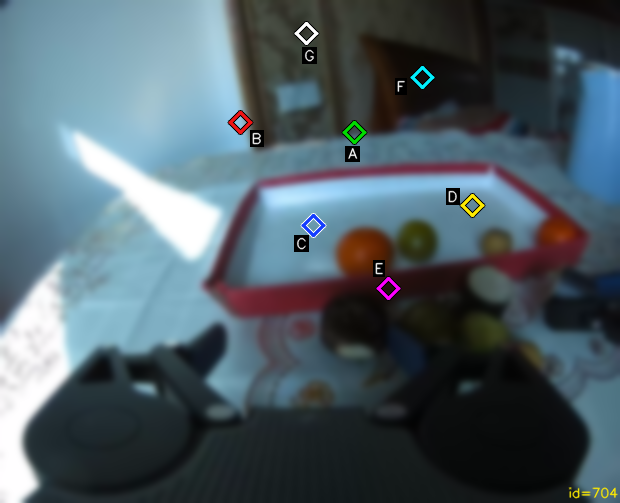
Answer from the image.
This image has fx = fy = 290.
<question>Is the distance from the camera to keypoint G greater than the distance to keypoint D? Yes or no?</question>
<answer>Yes</answer>
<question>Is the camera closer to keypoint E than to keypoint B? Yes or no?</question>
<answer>Yes</answer>
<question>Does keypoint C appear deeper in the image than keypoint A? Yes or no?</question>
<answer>No</answer>
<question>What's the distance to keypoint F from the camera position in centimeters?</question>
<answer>120.2</answer>
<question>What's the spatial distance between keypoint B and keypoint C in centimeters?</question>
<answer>64.2</answer>
